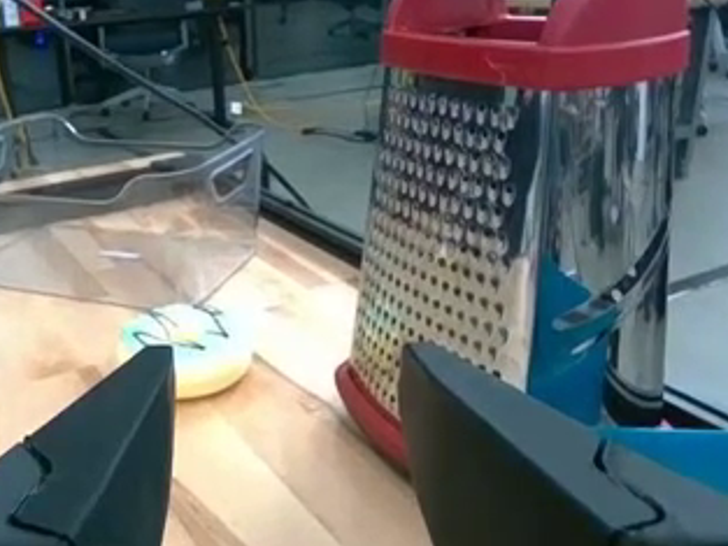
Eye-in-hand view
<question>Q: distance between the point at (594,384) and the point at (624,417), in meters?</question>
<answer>approx. 0.026 m</answer>
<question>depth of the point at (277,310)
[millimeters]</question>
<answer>approx. 544 mm</answer>
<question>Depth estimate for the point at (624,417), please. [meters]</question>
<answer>approx. 0.335 m</answer>
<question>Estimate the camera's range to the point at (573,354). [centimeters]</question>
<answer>approx. 31.2 cm</answer>
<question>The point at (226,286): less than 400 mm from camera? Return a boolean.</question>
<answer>false</answer>
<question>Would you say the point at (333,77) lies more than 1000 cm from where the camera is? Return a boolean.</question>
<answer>false</answer>
